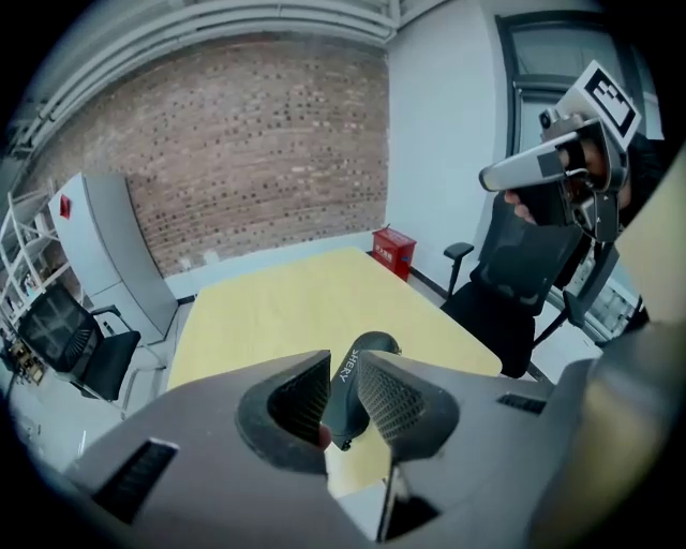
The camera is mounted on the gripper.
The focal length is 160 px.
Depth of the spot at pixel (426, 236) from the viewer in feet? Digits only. 4.9
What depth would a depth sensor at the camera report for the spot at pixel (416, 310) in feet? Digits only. 1.1
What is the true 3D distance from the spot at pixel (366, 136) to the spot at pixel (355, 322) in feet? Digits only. 5.9
